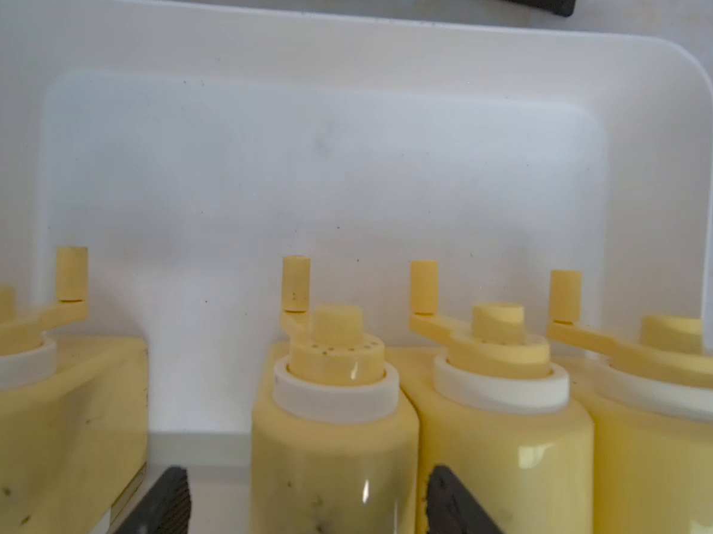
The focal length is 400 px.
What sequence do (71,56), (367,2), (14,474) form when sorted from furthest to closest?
(367,2) → (71,56) → (14,474)

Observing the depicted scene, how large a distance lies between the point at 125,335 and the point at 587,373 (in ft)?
0.584

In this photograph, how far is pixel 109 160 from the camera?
0.531 ft

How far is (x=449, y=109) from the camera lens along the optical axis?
18.3 centimetres

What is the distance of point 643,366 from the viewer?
4.84 inches

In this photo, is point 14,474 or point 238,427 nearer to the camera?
point 14,474

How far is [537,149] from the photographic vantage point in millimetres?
190

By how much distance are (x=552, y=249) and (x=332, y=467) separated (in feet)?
0.471

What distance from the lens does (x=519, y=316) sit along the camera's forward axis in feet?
0.382

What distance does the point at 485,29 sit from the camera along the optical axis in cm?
14.5

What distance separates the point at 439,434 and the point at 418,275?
2.60 inches

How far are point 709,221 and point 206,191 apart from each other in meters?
0.188

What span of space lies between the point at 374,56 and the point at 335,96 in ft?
0.085

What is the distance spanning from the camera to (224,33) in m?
0.142

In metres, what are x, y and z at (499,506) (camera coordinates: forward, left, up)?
(0.101, -0.033, -0.053)

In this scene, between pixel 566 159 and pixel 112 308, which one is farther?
pixel 566 159

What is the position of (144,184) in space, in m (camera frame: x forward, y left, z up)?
(0.164, 0.092, 0.033)

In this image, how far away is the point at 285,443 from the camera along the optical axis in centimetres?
9.4

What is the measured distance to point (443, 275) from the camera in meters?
0.183

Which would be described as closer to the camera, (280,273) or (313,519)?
(313,519)

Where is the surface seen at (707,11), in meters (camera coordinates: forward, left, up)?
(0.203, -0.158, 0.109)

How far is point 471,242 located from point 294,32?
0.355 ft

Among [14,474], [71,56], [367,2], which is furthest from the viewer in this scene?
[367,2]
